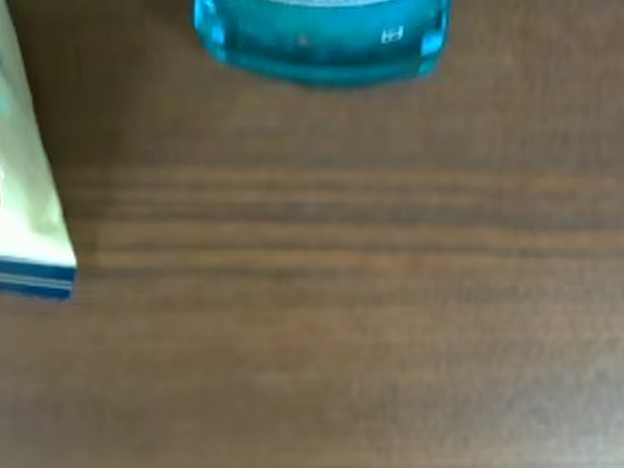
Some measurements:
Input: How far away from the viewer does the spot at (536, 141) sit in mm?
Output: The estimated depth of the spot at (536, 141) from the camera is 239 millimetres.
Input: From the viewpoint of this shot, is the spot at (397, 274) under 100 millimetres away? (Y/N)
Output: N
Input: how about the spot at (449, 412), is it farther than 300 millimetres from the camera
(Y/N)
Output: N
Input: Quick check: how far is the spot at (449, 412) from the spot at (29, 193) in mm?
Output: The distance separating the spot at (449, 412) and the spot at (29, 193) is roughly 154 millimetres.
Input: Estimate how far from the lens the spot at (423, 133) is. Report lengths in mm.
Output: Along the camera's viewing axis, the spot at (423, 133) is 241 millimetres out.
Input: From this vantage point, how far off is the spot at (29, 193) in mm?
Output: The camera is separated from the spot at (29, 193) by 224 millimetres.
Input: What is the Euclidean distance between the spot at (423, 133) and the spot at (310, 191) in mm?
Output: As the crow flies, the spot at (423, 133) to the spot at (310, 191) is 43 millimetres.
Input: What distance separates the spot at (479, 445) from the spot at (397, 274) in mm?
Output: Going straight from the spot at (479, 445) to the spot at (397, 274) covers 65 millimetres.
